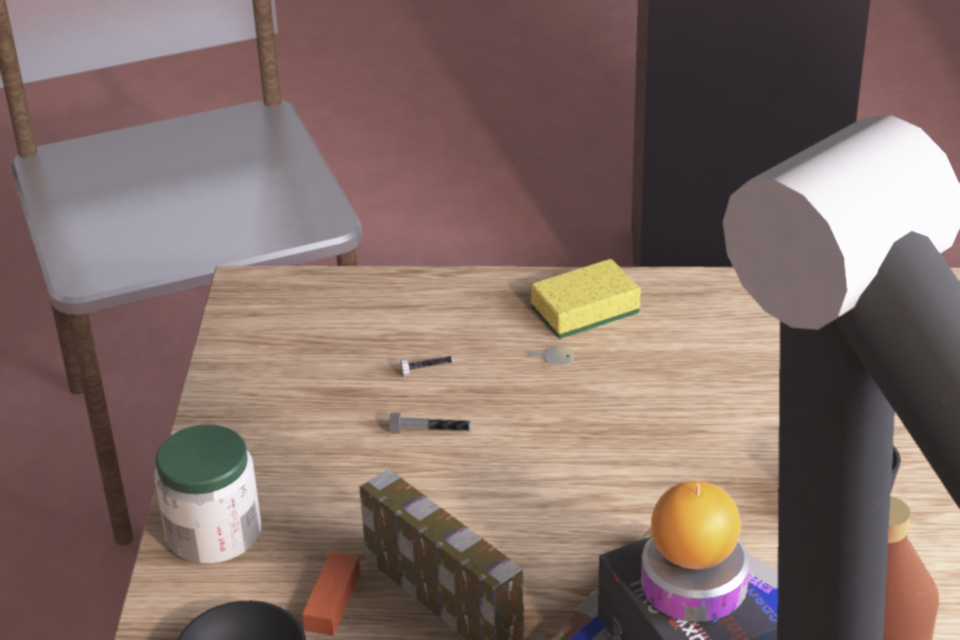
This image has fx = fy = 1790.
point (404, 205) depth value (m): 3.4
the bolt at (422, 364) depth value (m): 1.8
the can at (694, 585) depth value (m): 1.4
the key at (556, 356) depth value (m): 1.9
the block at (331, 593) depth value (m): 1.6
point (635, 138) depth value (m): 3.1
